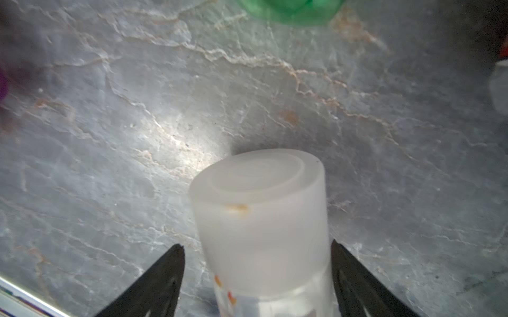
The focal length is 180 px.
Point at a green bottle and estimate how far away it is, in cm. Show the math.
Pixel: (300, 12)
Edge pixels: (249, 12), (336, 12)
Size in pixels = 336 - 249 = 87 px
True size ≈ 4.1 cm
Depth = focal length * true size / size in pixels = 180 * 4.1 / 87 = 8.5 cm
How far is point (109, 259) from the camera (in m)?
0.139
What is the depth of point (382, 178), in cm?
10.4
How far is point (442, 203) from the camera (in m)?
0.105
